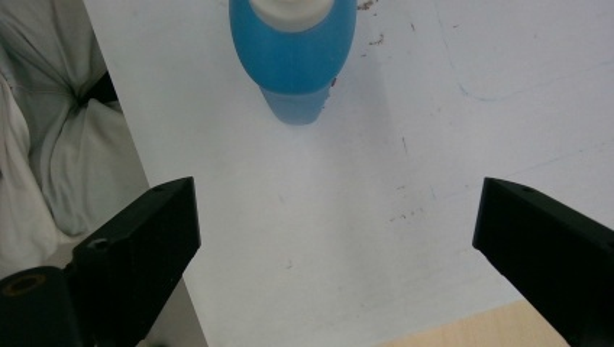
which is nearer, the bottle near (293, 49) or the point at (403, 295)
The bottle near (293, 49) is closer to the camera.
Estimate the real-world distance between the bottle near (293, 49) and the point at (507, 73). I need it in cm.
Roughly 25.8 cm in a straight line.
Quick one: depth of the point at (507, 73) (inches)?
The point at (507, 73) sits about 11.3 in away.
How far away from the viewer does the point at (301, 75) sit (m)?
Around 0.128 m.
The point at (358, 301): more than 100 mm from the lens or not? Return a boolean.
true
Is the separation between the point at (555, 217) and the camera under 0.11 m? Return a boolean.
true
